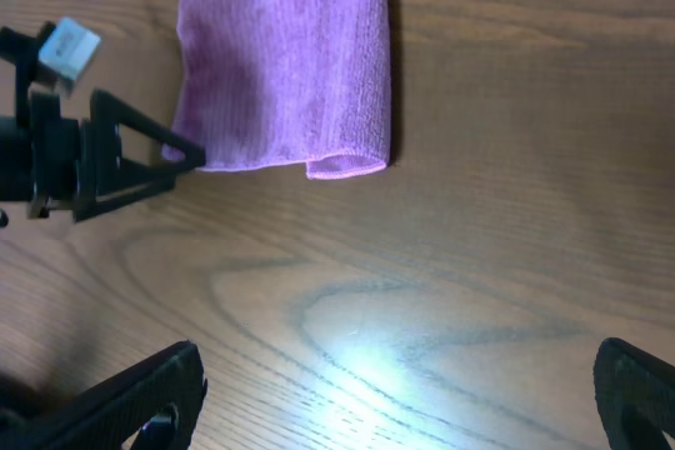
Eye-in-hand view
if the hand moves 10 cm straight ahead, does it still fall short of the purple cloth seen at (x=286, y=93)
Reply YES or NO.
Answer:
YES.
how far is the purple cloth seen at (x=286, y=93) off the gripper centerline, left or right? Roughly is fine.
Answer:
About 9 cm left, I think.
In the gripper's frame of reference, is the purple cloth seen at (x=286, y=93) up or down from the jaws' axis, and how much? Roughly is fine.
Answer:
Shift 3 cm up.
